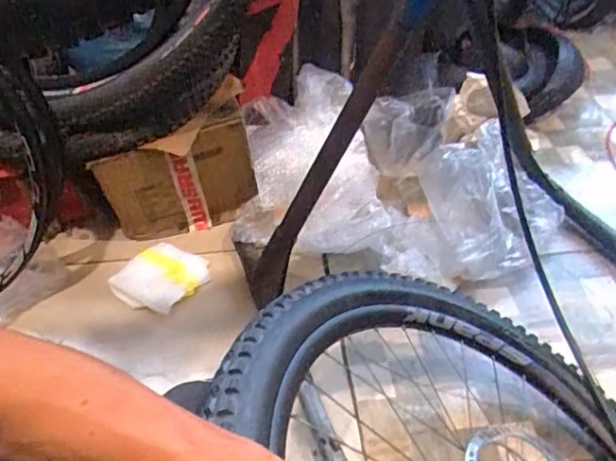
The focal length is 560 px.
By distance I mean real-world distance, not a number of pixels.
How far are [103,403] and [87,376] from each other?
21 millimetres

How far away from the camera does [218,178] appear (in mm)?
1125

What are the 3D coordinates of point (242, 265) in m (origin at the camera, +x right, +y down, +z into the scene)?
(-0.128, 0.069, 1.084)

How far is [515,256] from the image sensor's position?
1.047 meters

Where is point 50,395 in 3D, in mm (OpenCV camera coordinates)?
(-159, 102, 342)

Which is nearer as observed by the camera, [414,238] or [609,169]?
[414,238]

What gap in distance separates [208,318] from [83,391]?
685mm

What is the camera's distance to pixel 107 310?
104.4 cm

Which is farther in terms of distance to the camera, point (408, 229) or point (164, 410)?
point (408, 229)

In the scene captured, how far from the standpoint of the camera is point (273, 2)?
117.2 centimetres

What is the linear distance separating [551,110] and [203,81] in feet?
2.874

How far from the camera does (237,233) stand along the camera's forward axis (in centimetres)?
112.8

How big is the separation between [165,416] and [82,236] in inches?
35.39

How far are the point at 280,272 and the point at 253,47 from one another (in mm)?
559

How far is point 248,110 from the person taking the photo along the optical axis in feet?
4.105

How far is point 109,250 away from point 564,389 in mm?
872

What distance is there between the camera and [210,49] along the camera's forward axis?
3.064 ft

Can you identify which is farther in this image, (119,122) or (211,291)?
(211,291)

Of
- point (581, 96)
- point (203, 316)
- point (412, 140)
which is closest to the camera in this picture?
point (203, 316)

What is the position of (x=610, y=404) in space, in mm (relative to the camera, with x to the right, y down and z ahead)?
(441, 254, 810)

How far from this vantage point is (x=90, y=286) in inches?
42.07

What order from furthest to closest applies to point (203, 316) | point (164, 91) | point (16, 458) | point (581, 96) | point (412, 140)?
point (581, 96) → point (412, 140) → point (203, 316) → point (164, 91) → point (16, 458)

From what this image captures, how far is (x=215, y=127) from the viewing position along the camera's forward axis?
40.76 inches
